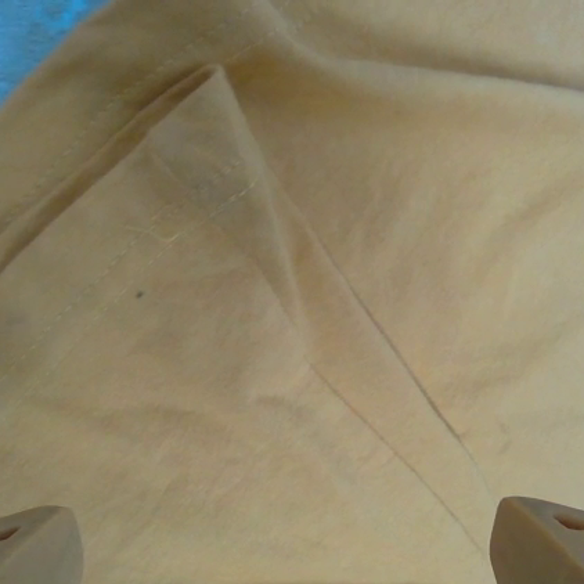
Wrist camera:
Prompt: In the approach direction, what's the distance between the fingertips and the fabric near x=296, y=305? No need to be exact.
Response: 7 centimetres.

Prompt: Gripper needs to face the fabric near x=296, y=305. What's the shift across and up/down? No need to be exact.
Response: Right: 0 centimetres, up: 1 centimetre.

